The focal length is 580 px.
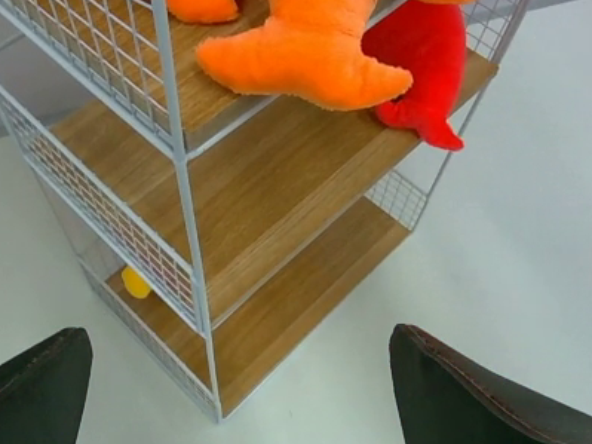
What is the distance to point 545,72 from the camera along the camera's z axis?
2.689 feet

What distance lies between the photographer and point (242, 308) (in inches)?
23.33

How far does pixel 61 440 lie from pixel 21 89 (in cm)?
65.4

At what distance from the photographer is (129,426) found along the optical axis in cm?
53.0

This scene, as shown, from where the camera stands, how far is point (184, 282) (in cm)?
31.2

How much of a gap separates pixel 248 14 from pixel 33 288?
18.87 inches

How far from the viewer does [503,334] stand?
617 millimetres

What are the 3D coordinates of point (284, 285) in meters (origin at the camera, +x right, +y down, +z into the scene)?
(-0.014, 0.068, 0.611)

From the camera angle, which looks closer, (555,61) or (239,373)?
(239,373)

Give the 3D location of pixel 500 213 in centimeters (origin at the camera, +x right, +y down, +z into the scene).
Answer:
(23.3, -0.9, 69.5)

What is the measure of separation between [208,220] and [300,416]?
10.61 inches

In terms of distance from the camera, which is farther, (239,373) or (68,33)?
(239,373)

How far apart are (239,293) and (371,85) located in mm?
187

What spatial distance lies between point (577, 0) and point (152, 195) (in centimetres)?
78.2

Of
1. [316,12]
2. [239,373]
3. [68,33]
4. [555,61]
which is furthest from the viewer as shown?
[555,61]

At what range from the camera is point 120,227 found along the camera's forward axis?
34.5 centimetres

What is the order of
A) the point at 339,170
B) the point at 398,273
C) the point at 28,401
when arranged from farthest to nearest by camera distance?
1. the point at 398,273
2. the point at 339,170
3. the point at 28,401

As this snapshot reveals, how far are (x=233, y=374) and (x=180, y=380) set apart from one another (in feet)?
0.17

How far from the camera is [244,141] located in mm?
404

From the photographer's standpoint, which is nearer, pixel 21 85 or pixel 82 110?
pixel 82 110

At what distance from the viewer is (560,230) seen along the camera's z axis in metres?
0.69

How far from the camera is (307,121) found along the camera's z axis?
0.42 m

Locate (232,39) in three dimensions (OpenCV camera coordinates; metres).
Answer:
(-0.021, -0.059, 0.193)
